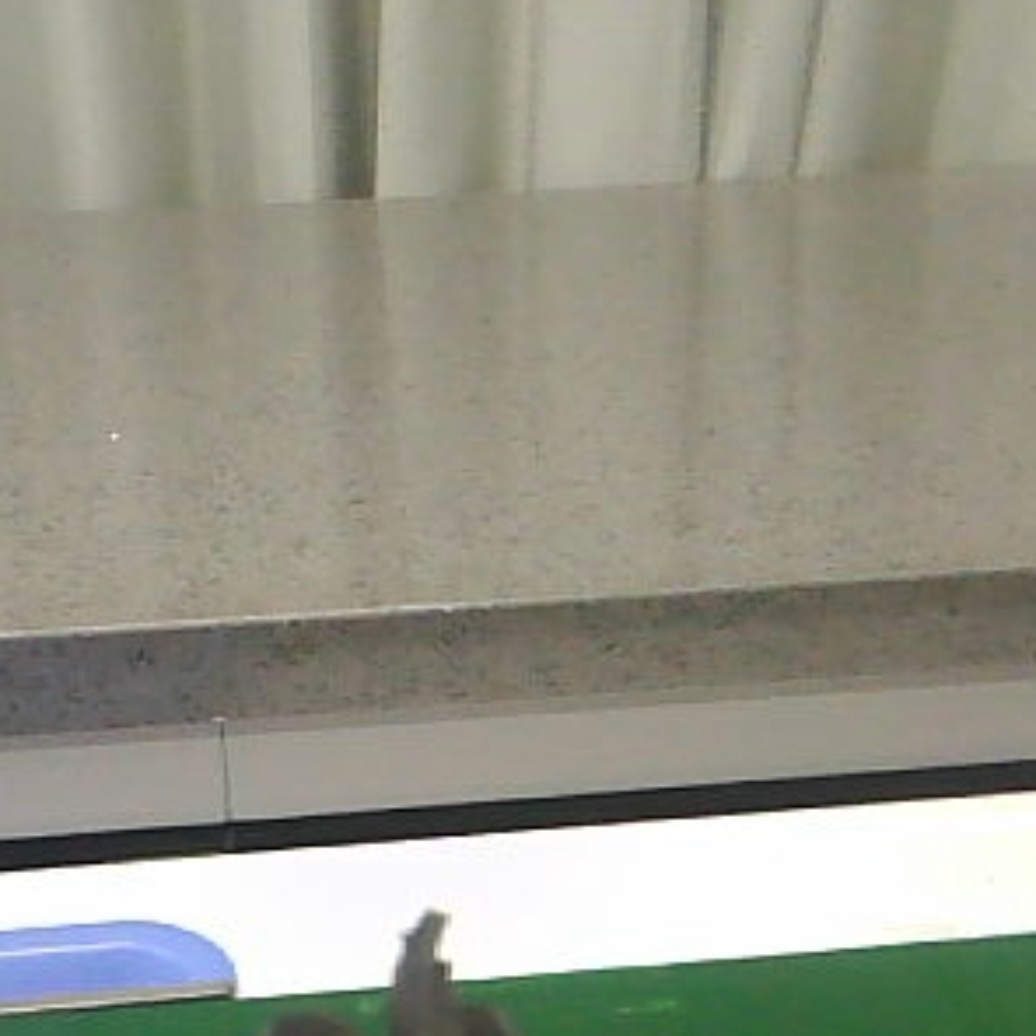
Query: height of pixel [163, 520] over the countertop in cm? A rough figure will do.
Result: 0 centimeters
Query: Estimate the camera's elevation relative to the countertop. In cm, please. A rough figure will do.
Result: 25 centimeters
